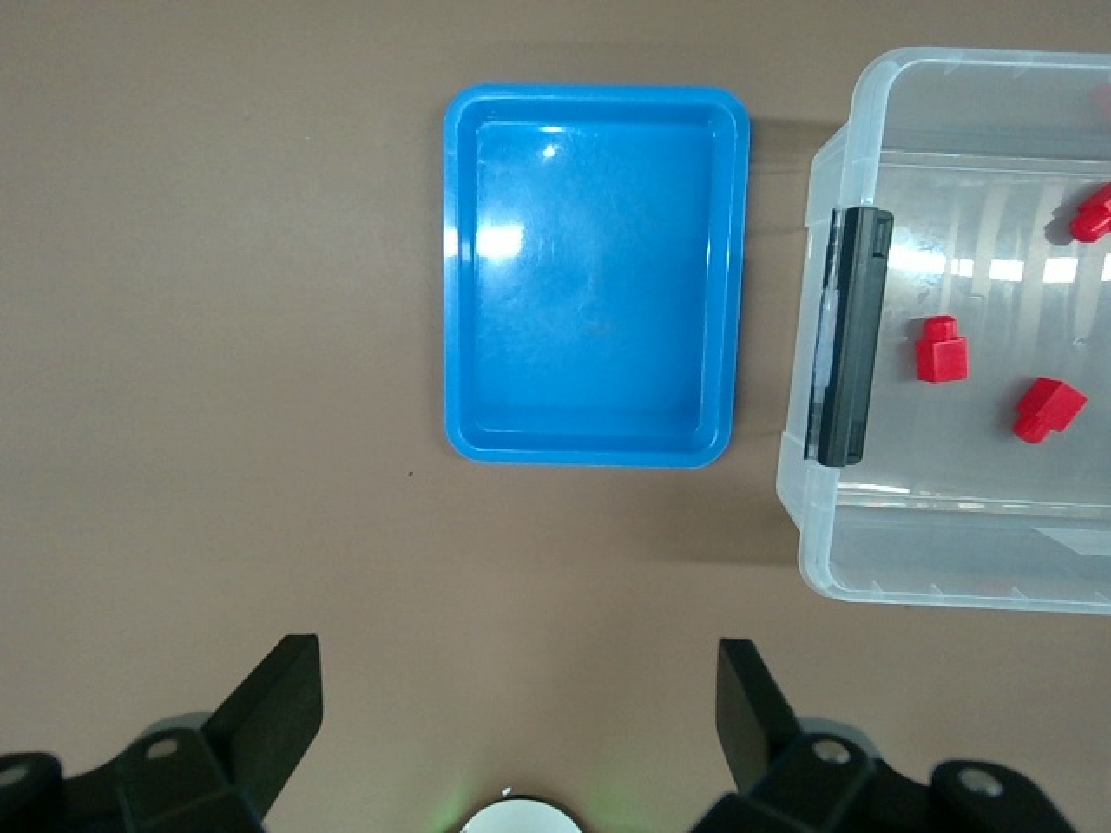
To fit around the blue tray seen at (596,198), the fingers should spread 26.4 cm.
End to end, the red block seen at (940,351) spans about 5.8 cm.
